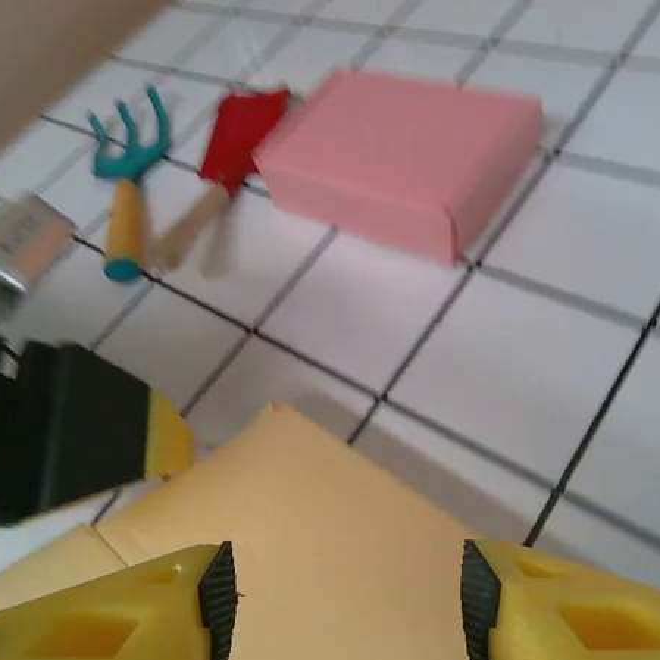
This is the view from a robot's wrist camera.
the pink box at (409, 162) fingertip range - 29.6 cm.
